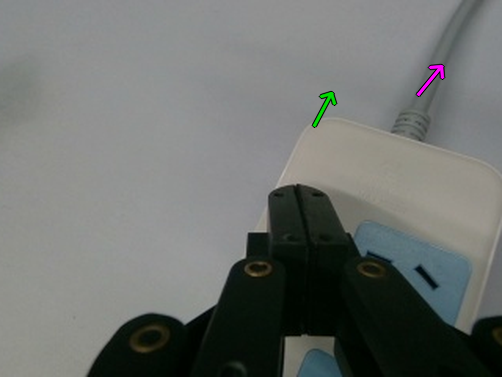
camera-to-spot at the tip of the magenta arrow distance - 14.7 centimeters.
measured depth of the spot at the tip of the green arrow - 15.8 centimeters.
